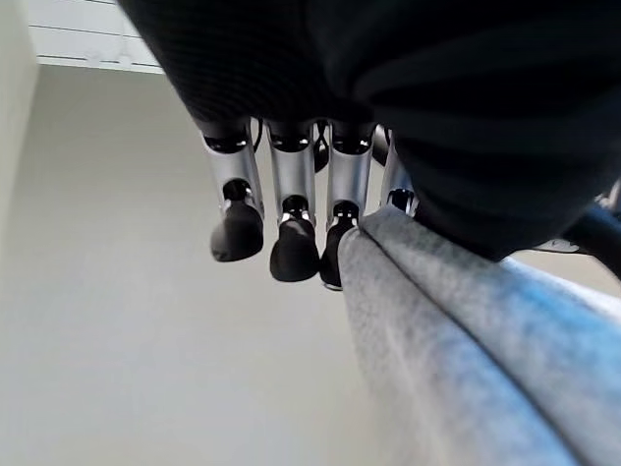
The real-world distance between the point at (440, 371) and the point at (168, 29) is approximately 0.094 meters.
The estimated depth of the point at (419, 338) from the camera is 0.072 meters.
In this photo, of the point at (194, 297) and the point at (168, 29), the one closer to the camera is the point at (168, 29).
Of the point at (610, 415) and the point at (348, 160), the one sitting further away is the point at (348, 160).
Along the camera's viewing axis, the point at (442, 204) is 0.079 meters out.
From the lens, the point at (440, 371) is about 0.063 meters away.
